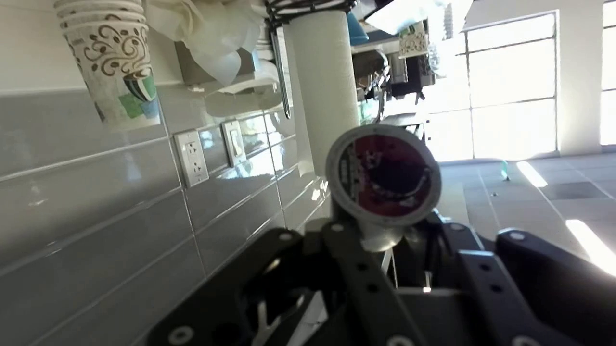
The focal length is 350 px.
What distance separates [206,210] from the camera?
0.78 meters

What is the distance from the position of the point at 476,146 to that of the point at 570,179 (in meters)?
0.98

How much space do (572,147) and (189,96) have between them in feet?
14.33

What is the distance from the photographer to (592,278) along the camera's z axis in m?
0.10

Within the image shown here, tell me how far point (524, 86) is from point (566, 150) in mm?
869

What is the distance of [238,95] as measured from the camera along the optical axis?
0.90 m

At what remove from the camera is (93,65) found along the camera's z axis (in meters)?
0.38

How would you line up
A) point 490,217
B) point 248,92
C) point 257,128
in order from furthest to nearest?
point 490,217 > point 257,128 > point 248,92

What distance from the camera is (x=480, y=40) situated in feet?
12.00

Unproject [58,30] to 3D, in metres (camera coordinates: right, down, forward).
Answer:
(-0.346, -0.198, 0.486)

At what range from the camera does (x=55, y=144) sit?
485 mm

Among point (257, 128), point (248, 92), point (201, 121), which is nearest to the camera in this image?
point (201, 121)

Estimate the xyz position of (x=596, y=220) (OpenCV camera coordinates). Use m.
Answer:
(2.331, 0.381, 2.879)

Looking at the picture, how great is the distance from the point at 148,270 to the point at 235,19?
457 mm

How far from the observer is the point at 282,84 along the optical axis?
686 mm

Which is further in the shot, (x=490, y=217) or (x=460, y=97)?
(x=460, y=97)

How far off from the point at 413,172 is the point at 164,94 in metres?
0.63

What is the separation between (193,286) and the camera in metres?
0.75

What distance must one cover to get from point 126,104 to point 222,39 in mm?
202

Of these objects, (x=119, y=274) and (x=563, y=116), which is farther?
(x=563, y=116)

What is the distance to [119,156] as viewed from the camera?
579 millimetres

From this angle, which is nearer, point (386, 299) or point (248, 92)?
point (386, 299)

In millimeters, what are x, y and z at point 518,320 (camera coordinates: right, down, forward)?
(44, 31, 74)
